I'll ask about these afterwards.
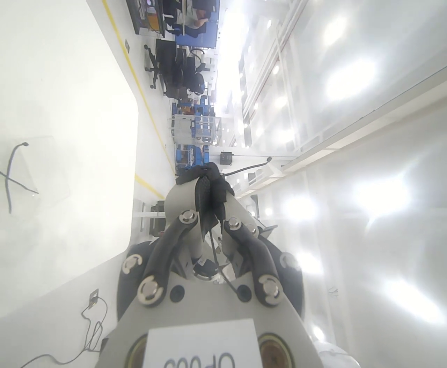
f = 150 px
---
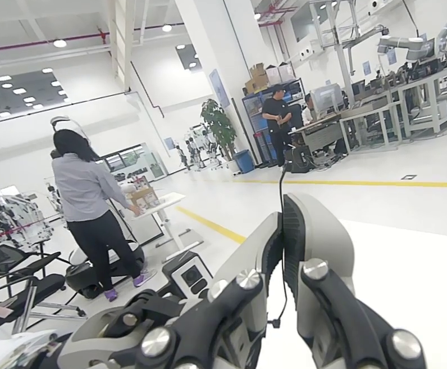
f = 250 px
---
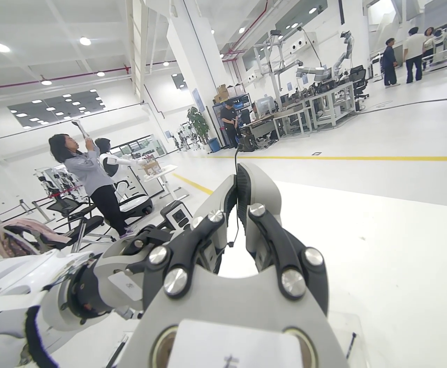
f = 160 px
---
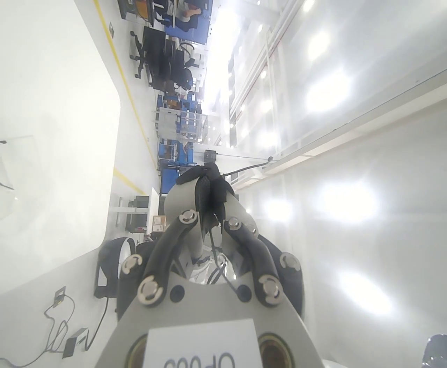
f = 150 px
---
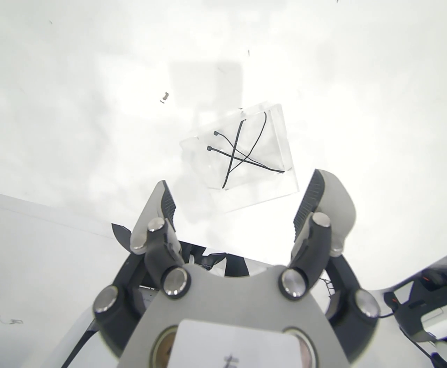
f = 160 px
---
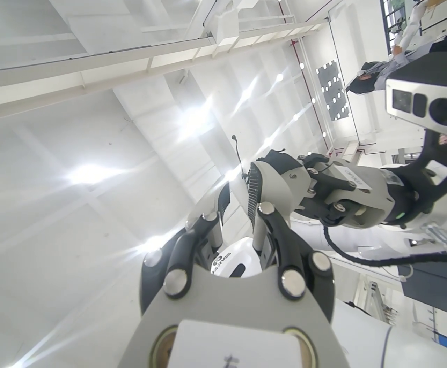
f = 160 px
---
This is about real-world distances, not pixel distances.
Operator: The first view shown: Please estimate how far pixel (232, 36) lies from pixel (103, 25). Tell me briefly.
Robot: Straight line: 5.52 m.
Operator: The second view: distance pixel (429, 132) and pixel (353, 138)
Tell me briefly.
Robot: Best guess: 1.18 m.
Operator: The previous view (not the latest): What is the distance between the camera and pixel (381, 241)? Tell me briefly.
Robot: It's about 0.26 m away.
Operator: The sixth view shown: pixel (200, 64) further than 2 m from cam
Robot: yes
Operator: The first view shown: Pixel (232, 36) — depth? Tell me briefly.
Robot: Depth: 5.42 m.
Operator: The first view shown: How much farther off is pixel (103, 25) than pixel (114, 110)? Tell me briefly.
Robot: 1.07 m farther.
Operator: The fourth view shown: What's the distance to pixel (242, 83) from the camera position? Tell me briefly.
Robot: 6.57 m, roughly.
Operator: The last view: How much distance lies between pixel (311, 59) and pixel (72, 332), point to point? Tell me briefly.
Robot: Roughly 8.44 m in a straight line.
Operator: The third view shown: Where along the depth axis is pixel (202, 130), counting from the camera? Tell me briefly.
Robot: Pixel (202, 130) sits about 5.45 m away.
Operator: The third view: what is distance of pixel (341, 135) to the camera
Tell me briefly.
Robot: About 2.92 m from the camera.
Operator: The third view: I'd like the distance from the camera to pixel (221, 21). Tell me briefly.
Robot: That's 5.22 m.
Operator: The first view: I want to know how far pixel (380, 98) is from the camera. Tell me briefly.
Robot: Estimated at 3.31 m.
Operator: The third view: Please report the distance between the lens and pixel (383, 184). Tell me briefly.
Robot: About 1.51 m.
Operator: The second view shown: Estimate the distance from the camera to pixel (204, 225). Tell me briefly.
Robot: Looks like 3.55 m.
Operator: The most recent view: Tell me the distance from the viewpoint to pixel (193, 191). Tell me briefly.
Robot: About 2.90 m from the camera.
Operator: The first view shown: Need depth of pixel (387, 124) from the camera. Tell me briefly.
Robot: It's roughly 3.43 m from the lens.
